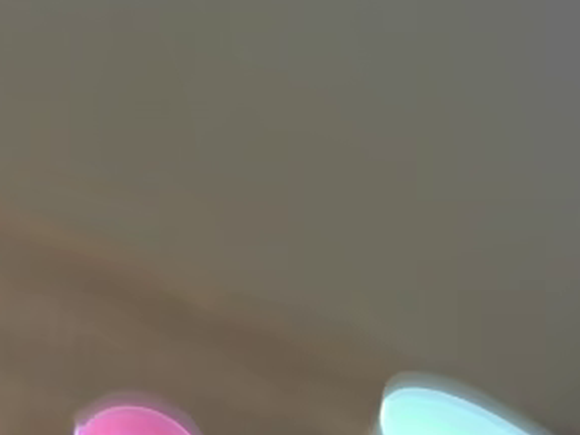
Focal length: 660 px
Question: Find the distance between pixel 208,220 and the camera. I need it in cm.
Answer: 62.5

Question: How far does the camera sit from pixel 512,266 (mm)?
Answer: 683

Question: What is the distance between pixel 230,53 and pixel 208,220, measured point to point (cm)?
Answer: 15.4

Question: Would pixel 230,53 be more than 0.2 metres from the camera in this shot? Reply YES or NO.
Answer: YES

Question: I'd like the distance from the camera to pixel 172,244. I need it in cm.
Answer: 62.7

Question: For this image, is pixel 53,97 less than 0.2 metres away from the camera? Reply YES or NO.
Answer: NO

